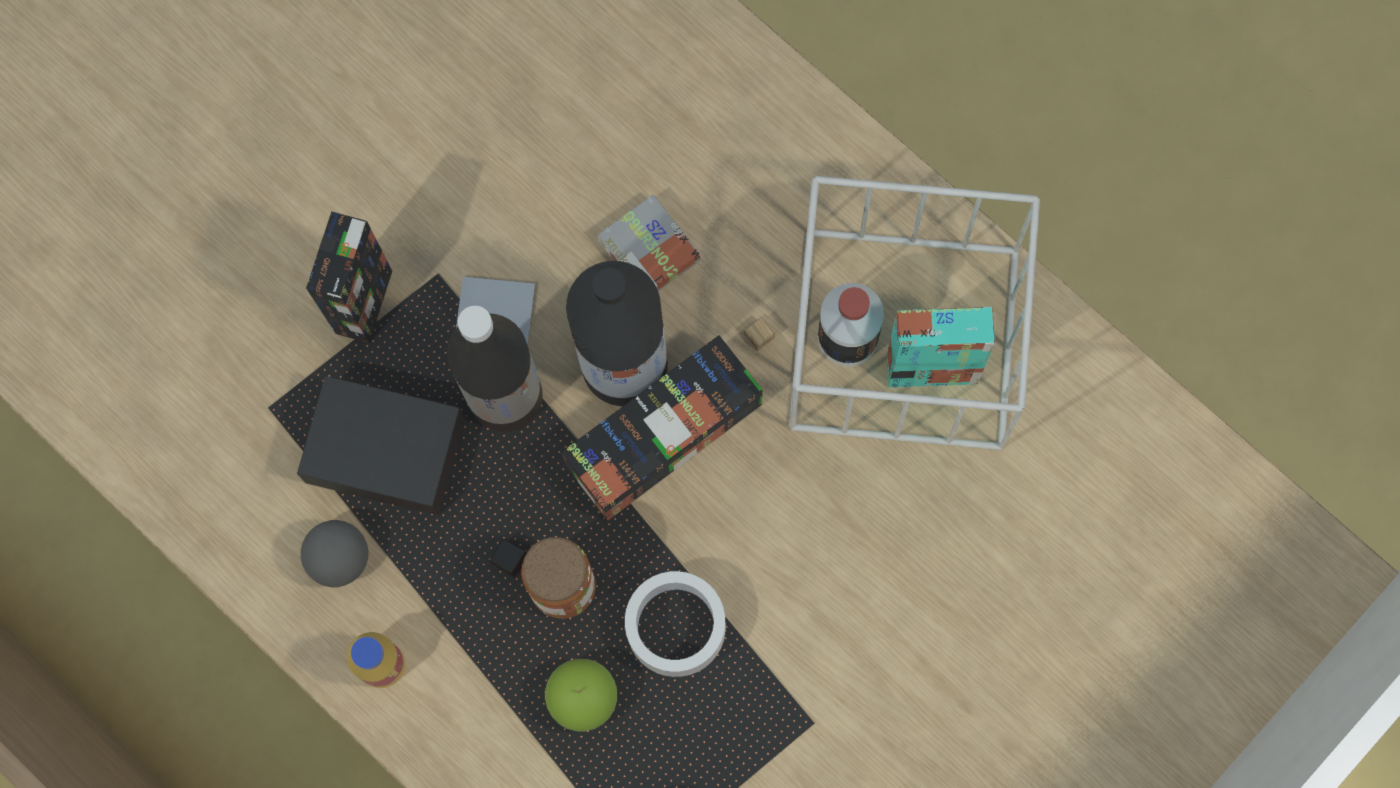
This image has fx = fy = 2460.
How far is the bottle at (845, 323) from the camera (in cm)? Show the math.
Physical span ≈ 6.0 cm
Opposite edges: (820, 319), (880, 329)
Span in pixels = sqrt((880 - 820)^2 + (329 - 319)^2) = 61 px
Distance from the camera = focal length * physical span / span in pixels = 2460 * 6.0 / 61 = 242.0 cm
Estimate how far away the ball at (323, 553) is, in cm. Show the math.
Physical span ≈ 6.5 cm
Opposite edges: (300, 553), (367, 553)
Span in pixels = 367 - 300 = 67 px
Distance from the camera = focal length * physical span / span in pixels = 2460 * 6.5 / 67 = 238.7 cm
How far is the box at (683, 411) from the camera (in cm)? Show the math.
Physical span ≈ 19.8 cm
Opposite edges: (582, 487), (743, 367)
Span in pixels = sqrt((743 - 582)^2 + (487 - 367)^2) = 201 px
Distance from the camera = focal length * physical span / span in pixels = 2460 * 19.8 / 201 = 242.3 cm
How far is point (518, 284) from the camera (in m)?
2.520
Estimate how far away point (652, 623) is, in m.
2.445
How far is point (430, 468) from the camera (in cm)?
242.9
